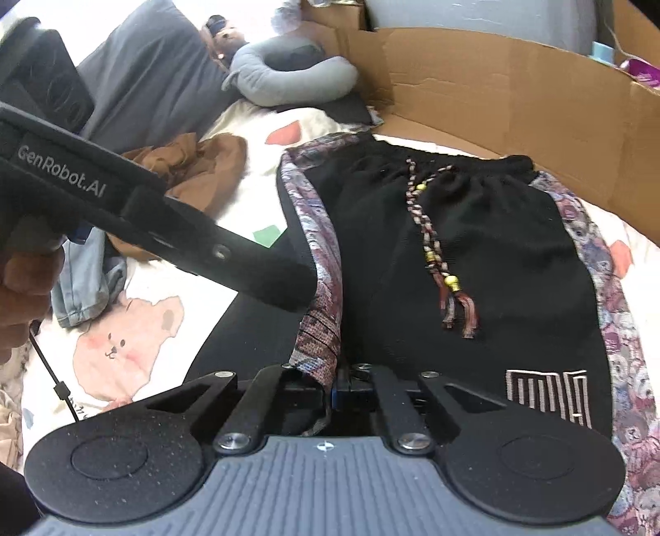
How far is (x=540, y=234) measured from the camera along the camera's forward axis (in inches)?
11.27

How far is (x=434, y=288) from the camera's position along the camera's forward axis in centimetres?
27.9

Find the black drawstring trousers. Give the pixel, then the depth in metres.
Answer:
(474,248), 0.296 metres

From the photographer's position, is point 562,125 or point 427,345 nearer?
point 427,345

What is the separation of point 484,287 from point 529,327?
0.199 ft

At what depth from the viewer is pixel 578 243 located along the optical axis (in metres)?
0.267

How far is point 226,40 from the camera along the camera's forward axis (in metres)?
0.572

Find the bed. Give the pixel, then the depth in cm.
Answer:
(140, 342), 34.9 cm

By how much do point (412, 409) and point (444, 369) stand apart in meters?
0.183

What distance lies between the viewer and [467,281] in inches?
10.91

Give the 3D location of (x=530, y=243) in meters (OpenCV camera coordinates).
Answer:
(0.224, -0.042, 0.284)

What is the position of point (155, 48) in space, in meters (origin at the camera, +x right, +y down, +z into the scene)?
(-0.395, -0.533, 0.461)

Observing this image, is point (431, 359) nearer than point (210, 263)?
No

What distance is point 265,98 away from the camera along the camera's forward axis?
1.835 feet

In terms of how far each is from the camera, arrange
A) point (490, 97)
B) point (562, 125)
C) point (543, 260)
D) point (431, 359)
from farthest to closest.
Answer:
point (490, 97), point (562, 125), point (543, 260), point (431, 359)

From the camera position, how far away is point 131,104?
502mm

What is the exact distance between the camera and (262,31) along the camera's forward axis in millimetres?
605

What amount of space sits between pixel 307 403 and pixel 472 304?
210 millimetres

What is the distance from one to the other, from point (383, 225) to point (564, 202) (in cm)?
23.9
